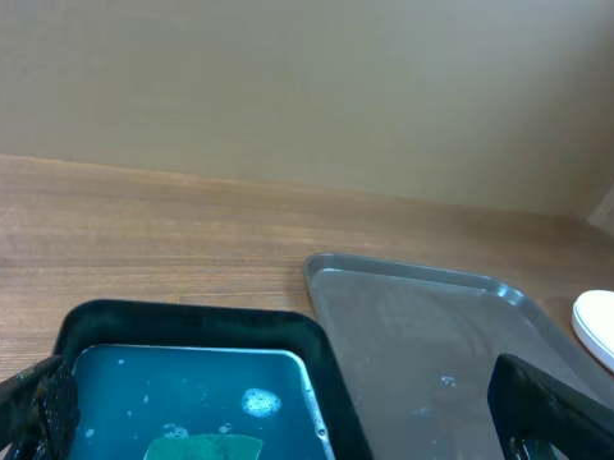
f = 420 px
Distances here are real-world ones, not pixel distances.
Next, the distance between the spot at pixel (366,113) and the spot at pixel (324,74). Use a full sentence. In the real scene, the spot at pixel (366,113) and the spot at pixel (324,74) are separated by 97 millimeters, point to point.
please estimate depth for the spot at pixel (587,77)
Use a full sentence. The spot at pixel (587,77) lies at roughly 757 millimeters from the camera.
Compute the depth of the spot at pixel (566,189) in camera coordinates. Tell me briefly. The spot at pixel (566,189) sits 908 millimeters from the camera.
